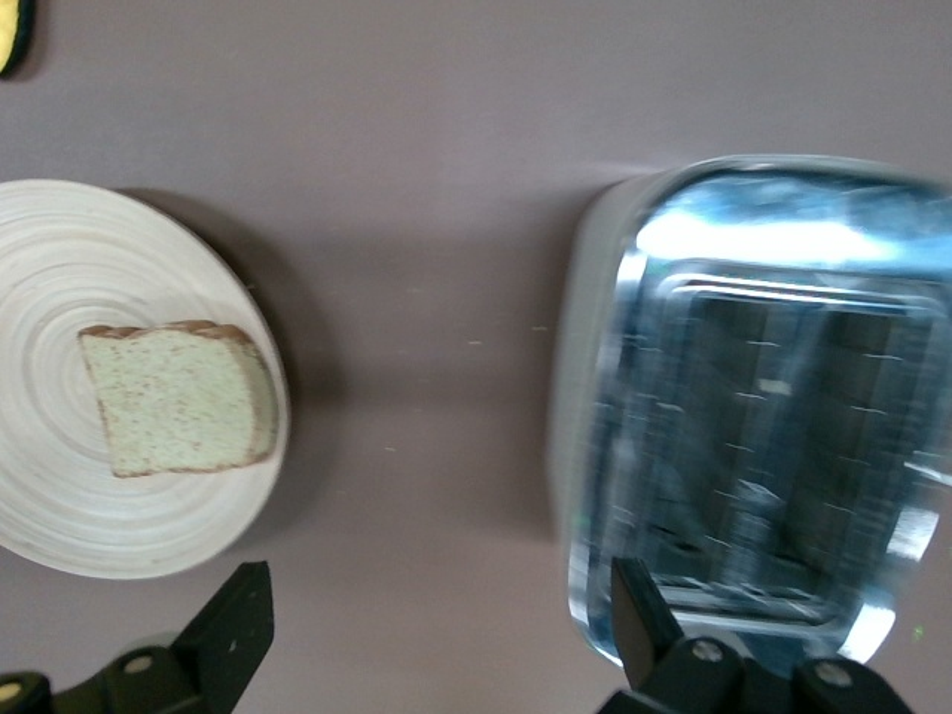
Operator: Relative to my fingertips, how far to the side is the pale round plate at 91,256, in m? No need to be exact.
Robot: Should be 0.26 m left.
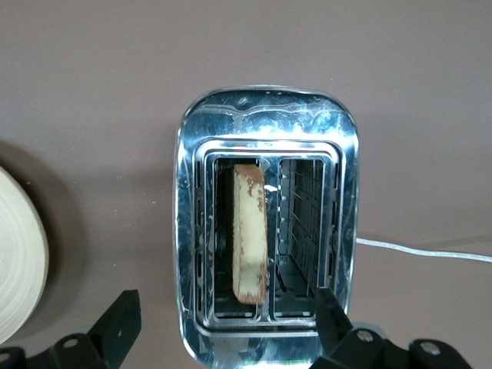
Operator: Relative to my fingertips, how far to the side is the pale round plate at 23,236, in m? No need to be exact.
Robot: Should be 0.28 m left.
